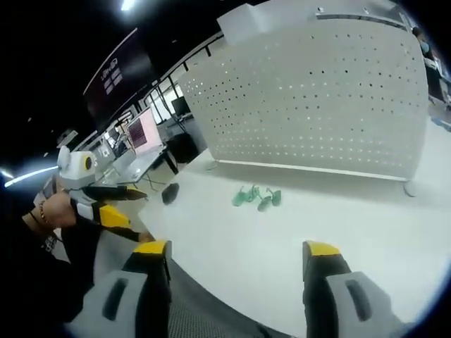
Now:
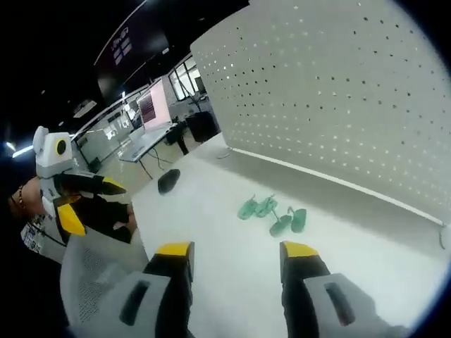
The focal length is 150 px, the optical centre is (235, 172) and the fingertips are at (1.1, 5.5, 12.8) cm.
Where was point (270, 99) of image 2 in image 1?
[250, 118]
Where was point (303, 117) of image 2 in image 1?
[280, 126]
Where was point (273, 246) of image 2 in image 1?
[262, 218]
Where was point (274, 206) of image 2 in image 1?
[258, 192]
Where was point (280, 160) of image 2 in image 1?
[261, 162]
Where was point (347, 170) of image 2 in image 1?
[320, 160]
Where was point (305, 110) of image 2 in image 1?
[281, 120]
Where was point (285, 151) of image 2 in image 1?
[266, 154]
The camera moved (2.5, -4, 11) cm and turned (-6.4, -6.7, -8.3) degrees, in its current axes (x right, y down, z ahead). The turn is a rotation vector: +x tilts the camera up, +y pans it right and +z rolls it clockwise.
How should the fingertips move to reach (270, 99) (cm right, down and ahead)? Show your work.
In image 1: (250, 118)
Lens distortion: small
With the camera's turn undone = (250, 118) rotated by (6.4, 6.7, 8.3) degrees = (279, 101)
Disparity in x = 279 − 270 = 9 px, too small to triangulate
Depth by eye ≈ 26.6 cm
Right of the camera ≈ 6.9 cm
Down from the camera ≈ -14.6 cm
From the fingertips = (right, down, depth) − fingertips = (6.9, -14.6, 26.6) − (1.1, 5.5, 12.8) = (5.8, -20.1, 13.8) cm
Is that point where the fingertips would close? no
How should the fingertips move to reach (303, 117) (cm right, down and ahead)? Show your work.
In image 1: (280, 126)
Lens distortion: too large to triangulate
Depth by eye ≈ 23.8 cm
Right of the camera ≈ 12.3 cm
Down from the camera ≈ -10.1 cm
From the fingertips = (right, down, depth) − fingertips = (12.3, -10.1, 23.8) − (1.1, 5.5, 12.8) = (11.2, -15.6, 11.0) cm
Is that point where the fingertips would close? no
